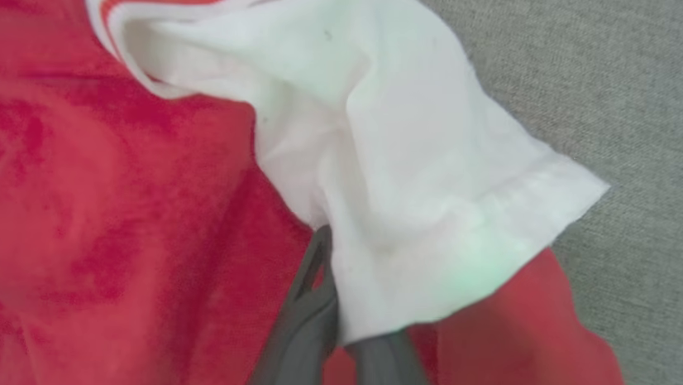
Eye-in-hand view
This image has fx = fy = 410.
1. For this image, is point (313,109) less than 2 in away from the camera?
no
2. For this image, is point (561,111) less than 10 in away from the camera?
yes
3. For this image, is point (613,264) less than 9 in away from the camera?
yes
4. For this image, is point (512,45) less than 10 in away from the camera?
yes
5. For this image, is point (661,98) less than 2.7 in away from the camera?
no
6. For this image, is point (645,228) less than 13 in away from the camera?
yes
